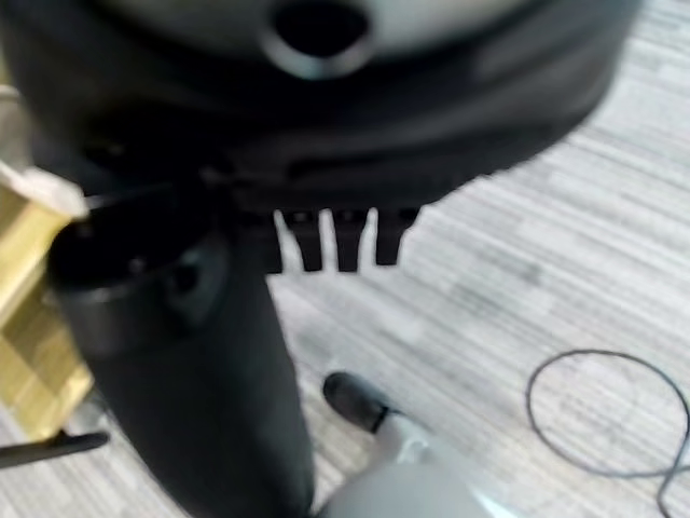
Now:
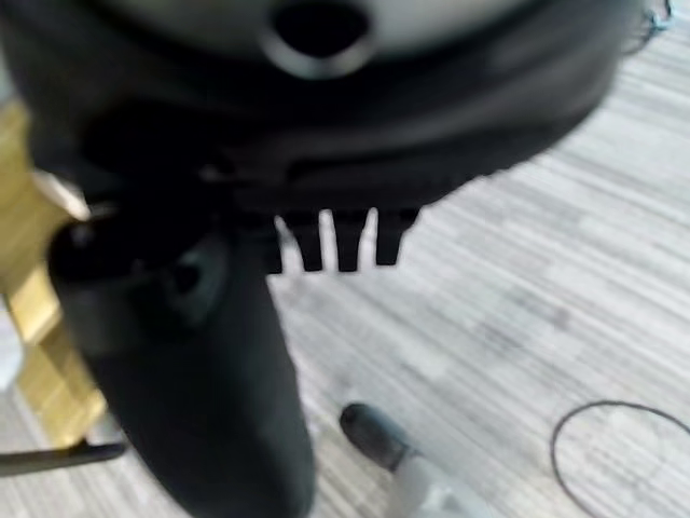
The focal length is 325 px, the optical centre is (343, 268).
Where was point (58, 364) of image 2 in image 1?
[28, 356]
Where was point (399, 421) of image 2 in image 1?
[380, 385]
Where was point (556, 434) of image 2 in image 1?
[531, 385]
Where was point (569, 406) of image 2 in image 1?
[542, 357]
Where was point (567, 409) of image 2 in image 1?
[540, 361]
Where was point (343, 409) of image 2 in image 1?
[325, 379]
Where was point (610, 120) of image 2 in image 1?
hidden
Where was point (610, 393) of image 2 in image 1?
[582, 342]
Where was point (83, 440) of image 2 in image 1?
[61, 431]
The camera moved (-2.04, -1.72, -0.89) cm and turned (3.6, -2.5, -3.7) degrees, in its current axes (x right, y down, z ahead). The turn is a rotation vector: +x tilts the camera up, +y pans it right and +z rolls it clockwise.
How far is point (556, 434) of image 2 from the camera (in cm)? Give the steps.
Match in image 1: (531, 385)
Lens distortion: small
Corrected for the turn = (531, 385) rotated by (-3.6, 2.5, 3.7) degrees = (547, 425)
Disparity in x = 547 − 556 = -9 px, too small to triangulate
Depth by eye ≈ 45.9 cm
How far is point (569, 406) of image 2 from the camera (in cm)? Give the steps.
Match in image 1: (542, 357)
Lens distortion: small
Corrected for the turn = (542, 357) rotated by (-3.6, 2.5, 3.7) degrees = (559, 396)
Disparity in x = 559 − 569 = -10 px
Pixels from centre = 559 − 343 = 216 px
Depth = (focal length × move right − pixels from centre × move ahead) ÷ disparity = (325 × (-2.04) − 216 × (-0.89)) ÷ (-10) = (-663 − (-192.24)) ÷ (-10) = -470.76 ÷ (-10) = 47.1 cm
